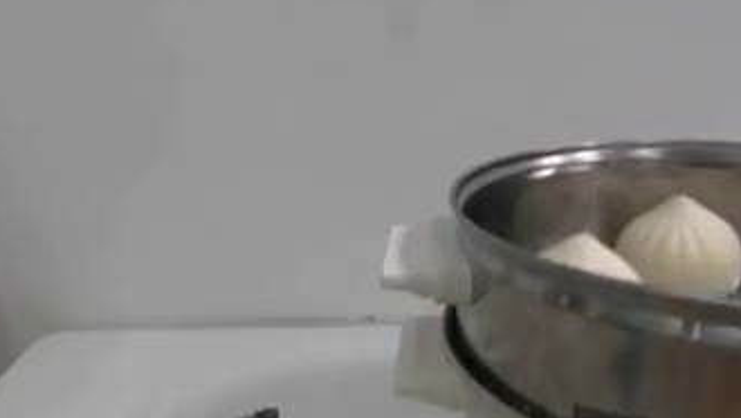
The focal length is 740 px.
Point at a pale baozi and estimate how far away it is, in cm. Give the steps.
Position in the image: (681, 243)
Opposite edges: (636, 219), (737, 286)
Apparent span = √((737 − 636)² + (286 − 219)²) = 121 px
Actual span ≈ 7.0 cm
Depth = focal length × actual span / apparent span = 740 × 7.0 / 121 = 42.8 cm
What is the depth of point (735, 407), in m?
0.258
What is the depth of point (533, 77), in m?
0.675
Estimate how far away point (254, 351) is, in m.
0.696
